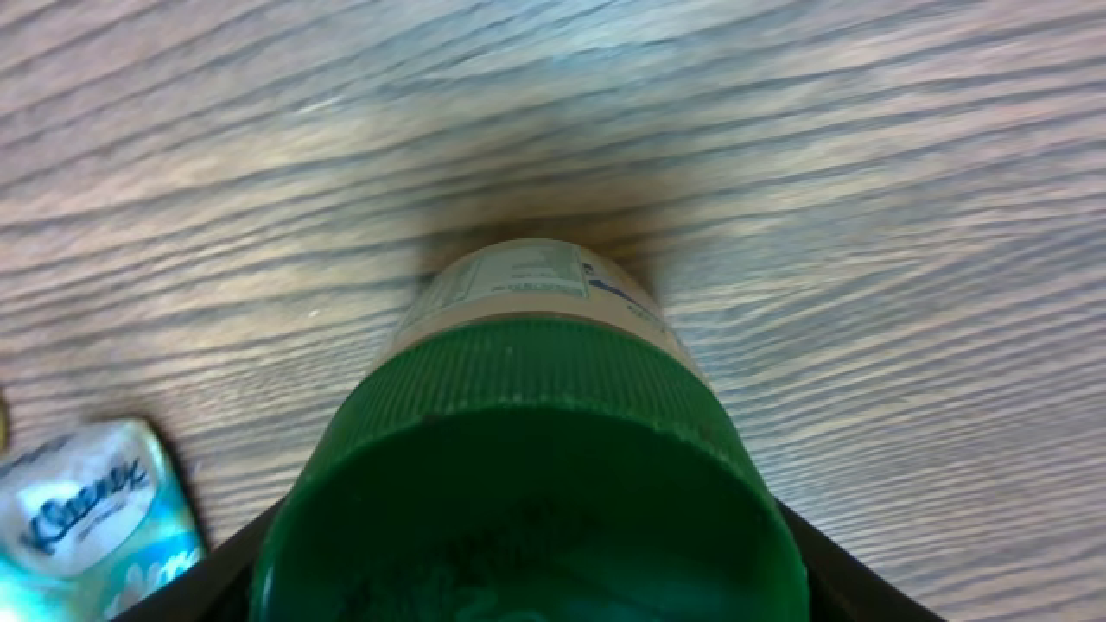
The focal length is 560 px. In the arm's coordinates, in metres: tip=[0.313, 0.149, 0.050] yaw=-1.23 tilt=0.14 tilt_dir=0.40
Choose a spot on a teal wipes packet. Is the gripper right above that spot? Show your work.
Teal wipes packet: at (97, 526)
Going straight down, the gripper lands at: (550, 377)
Offset right in the image: about -0.109 m
Offset up in the image: about -0.028 m
Image right, in the arm's axes = (cos(yaw), sin(yaw)) = (cos(-1.23), sin(-1.23)) = (0.334, -0.942)
Image up, in the arm's axes = (-sin(yaw), cos(yaw)) = (0.942, 0.334)
Move = offset right * image right + offset up * image up = -0.109 * (0.334, -0.942) + (-0.028) * (0.942, 0.334) = (-0.063, 0.093) m
Target = tip + move = (0.313, 0.149) + (-0.063, 0.093) = (0.250, 0.242) m
Distance to move = sqrt((-0.063)^2 + 0.093^2) = 0.112 m
Lined up (within 0.02 m)? 0.112 >= 0.02, so no
